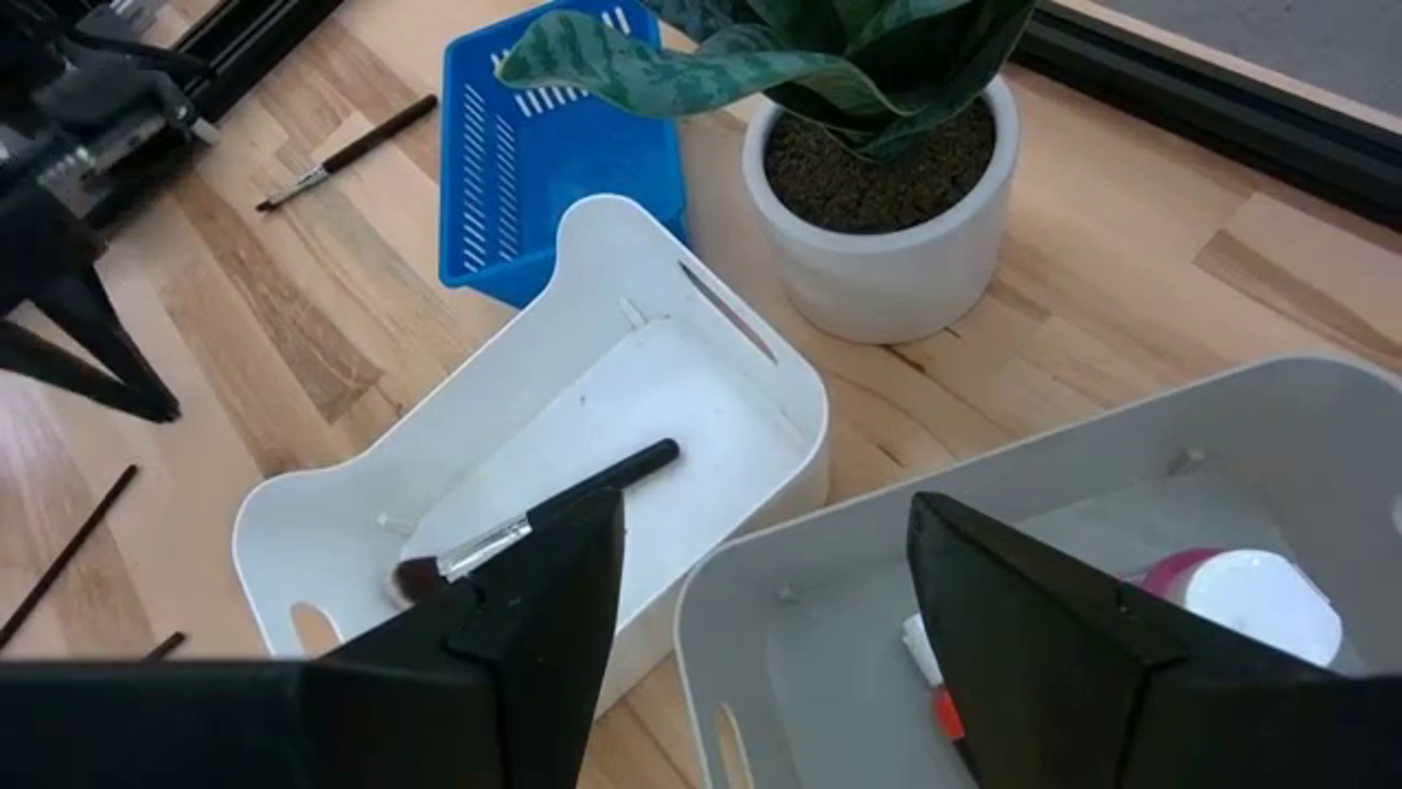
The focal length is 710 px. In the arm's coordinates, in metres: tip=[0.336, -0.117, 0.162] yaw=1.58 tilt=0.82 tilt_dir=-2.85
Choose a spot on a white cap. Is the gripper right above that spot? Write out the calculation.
White cap: pixel (1227, 603)
Where the gripper would land: (868, 633)
Gap right in the picture ≈ 0.083 m
Gap up in the picture ≈ -0.006 m, ignoring height (the point only appears above the landing spot because of the viewpoint)
Picture right, in the arm's axes = (cos(yaw), sin(yaw)) = (cos(1.58), sin(1.58)) = (-0.009, 1.000)
Picture up, in the arm's axes = (-sin(yaw), cos(yaw)) = (-1.000, -0.009)
Move = gap right × picture right + gap up × picture up = 0.083 × (-0.009, 1.000) + (-0.006) × (-1.000, -0.009) = (0.005, 0.083) m
Target = tip + move = (0.336, -0.117) + (0.005, 0.083) = (0.341, -0.034) m
Length of the move = √(0.005² + 0.083²) = 0.083 m
Lined up (within 0.02 m)? 0.083 ≥ 0.02, so no
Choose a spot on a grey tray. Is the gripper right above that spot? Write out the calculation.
Grey tray: pixel (879, 592)
Where the gripper would land: (868, 633)
Gap right in the picture ≈ 0.006 m
Gap up in the picture ≈ 0.014 m
Picture right, in the arm's axes = (cos(yaw), sin(yaw)) = (cos(1.58), sin(1.58)) = (-0.009, 1.000)
Picture up, in the arm's axes = (-sin(yaw), cos(yaw)) = (-1.000, -0.009)
Move = gap right × picture right + gap up × picture up = 0.006 × (-0.009, 1.000) + 0.014 × (-1.000, -0.009) = (-0.014, 0.006) m
Target = tip + move = (0.336, -0.117) + (-0.014, 0.006) = (0.322, -0.111) m
Length of the move = √((-0.014)² + 0.006²) = 0.015 m
Lined up (within 0.02 m)? 0.015 < 0.02, so yes
